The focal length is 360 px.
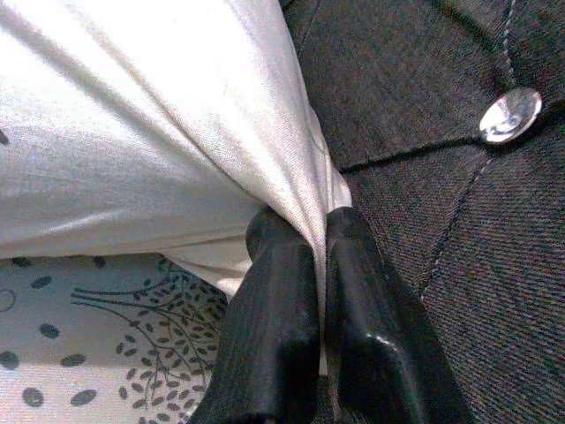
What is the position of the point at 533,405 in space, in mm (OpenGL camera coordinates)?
(54, -42, -77)

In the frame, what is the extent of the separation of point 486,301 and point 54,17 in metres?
0.122

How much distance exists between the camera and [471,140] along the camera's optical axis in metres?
0.107

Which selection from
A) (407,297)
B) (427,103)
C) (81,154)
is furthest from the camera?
(427,103)

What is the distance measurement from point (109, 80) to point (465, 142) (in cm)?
9.9

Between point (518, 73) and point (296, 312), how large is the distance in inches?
3.68

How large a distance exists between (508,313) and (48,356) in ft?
0.513

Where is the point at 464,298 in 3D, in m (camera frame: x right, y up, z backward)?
(0.049, -0.024, -0.097)

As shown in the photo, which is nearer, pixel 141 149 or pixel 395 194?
pixel 141 149

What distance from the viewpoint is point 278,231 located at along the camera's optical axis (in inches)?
2.99

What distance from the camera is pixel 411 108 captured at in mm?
124

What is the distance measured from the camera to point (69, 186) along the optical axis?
8.6 cm

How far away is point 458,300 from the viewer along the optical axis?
0.098 meters

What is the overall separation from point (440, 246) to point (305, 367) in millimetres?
65

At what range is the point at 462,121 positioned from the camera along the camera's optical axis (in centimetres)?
11.0

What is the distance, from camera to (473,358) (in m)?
0.090

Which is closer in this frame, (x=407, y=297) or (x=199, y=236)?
(x=407, y=297)

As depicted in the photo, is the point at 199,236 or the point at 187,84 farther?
the point at 199,236

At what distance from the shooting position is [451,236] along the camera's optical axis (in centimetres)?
10.4

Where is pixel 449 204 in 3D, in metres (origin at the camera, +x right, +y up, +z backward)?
(0.050, 0.002, -0.107)

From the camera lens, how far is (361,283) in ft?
0.210

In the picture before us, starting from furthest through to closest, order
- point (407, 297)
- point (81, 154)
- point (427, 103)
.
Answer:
point (427, 103) → point (81, 154) → point (407, 297)
